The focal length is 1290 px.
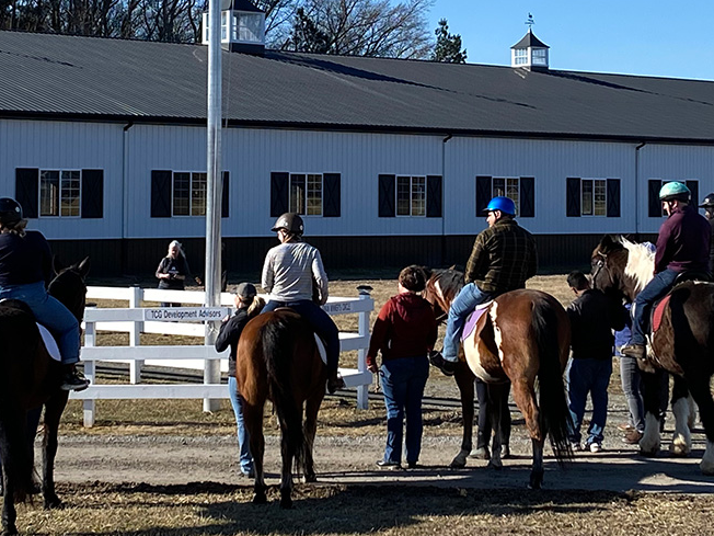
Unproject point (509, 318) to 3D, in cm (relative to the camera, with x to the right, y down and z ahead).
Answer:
(119, 39, 1011)

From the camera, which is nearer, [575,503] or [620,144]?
[575,503]

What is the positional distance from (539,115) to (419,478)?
33.1 meters

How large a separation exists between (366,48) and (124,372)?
199 feet

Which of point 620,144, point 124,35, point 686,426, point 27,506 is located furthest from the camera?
point 124,35

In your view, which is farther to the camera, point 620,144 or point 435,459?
point 620,144

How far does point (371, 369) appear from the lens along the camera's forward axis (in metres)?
11.4

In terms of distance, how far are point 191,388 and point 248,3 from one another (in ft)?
106

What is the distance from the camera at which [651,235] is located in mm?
42817

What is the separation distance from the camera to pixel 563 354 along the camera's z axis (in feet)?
33.4

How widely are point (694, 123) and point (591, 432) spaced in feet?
118

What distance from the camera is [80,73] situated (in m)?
37.0

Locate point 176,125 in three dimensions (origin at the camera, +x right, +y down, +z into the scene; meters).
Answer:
(-4.81, -3.80, 34.46)

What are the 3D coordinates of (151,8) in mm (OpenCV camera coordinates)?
(-10066, -12724, 63226)

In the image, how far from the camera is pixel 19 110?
31950 millimetres

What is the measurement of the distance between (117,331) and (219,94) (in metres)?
7.52

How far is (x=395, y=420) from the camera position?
10811 millimetres

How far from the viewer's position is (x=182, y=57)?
4177 centimetres

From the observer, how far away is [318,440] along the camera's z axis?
12183 millimetres

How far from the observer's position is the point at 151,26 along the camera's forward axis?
208 feet

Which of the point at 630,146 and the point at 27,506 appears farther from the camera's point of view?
the point at 630,146

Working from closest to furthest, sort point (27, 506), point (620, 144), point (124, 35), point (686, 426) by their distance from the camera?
point (27, 506), point (686, 426), point (620, 144), point (124, 35)

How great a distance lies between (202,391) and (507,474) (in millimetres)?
3727
